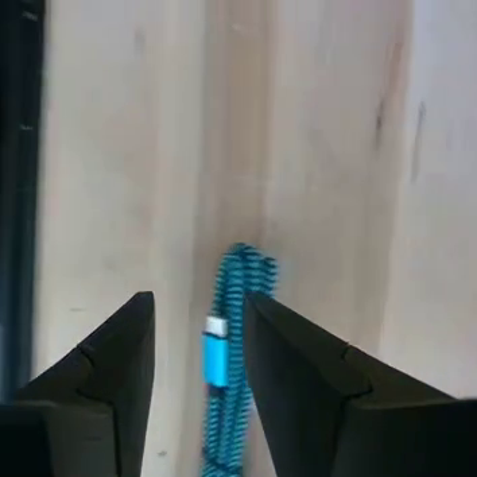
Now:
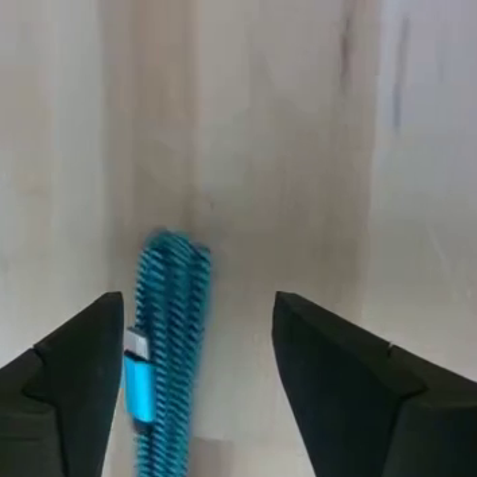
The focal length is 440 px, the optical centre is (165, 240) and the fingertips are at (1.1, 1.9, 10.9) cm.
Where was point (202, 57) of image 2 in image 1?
[274, 123]
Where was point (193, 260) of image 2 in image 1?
[261, 265]
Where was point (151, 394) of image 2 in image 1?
[225, 364]
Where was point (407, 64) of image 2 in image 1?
[424, 137]
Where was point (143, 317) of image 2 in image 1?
[221, 305]
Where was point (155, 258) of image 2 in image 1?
[235, 261]
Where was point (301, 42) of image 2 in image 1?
[346, 118]
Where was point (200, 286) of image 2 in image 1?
[266, 284]
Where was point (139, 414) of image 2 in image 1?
[214, 380]
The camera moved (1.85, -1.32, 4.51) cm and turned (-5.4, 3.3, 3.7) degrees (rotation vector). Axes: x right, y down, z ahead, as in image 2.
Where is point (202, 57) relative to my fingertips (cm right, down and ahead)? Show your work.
In image 1: (274, 123)
Lens distortion: small
Corrected for the turn = (274, 123) rotated by (5.4, -3.3, -3.7) degrees = (241, 73)
Parallax in x = 241 - 202 = 39 px
Pixels from centre = 241 - 165 = 76 px
Depth = (focal length * move right - pixels from centre * move ahead) / parallax = (440 * 1.85 - 76 * 4.51) / 39 = (814 - 342.76) / 39 = 471.24 / 39 = 12.1 cm
Right of the camera = (x - centre x) * depth / focal length = (202 - 165) * 12.1 / 440 = 1.0 cm
Down from the camera = (y - centre y) * depth / focal length = (57 - 240) * 12.1 / 440 = -5.0 cm
From the fingertips = (right, down, depth) - fingertips = (1.0, -5.0, 12.1) - (1.1, 1.9, 10.9) = (-0.1, -6.9, 1.2) cm
Would closing now pinch that exact spot? no
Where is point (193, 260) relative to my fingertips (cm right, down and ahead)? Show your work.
In image 1: (261, 265)
Lens distortion: small
Corrected for the turn = (261, 265) rotated by (5.4, -3.3, -3.7) degrees = (235, 218)
Parallax in x = 235 - 193 = 42 px
Pixels from centre = 235 - 165 = 70 px
Depth = (focal length * move right - pixels from centre * move ahead) / parallax = (440 * 1.85 - 70 * 4.51) / 42 = (814 - 315.7) / 42 = 498.3 / 42 = 11.9 cm
Right of the camera = (x - centre x) * depth / focal length = (193 - 165) * 11.9 / 440 = 0.8 cm
Down from the camera = (y - centre y) * depth / focal length = (260 - 240) * 11.9 / 440 = 0.5 cm
From the fingertips = (right, down, depth) - fingertips = (0.8, 0.5, 11.9) - (1.1, 1.9, 10.9) = (-0.3, -1.4, 1.0) cm
Would closing now pinch that exact spot? maybe
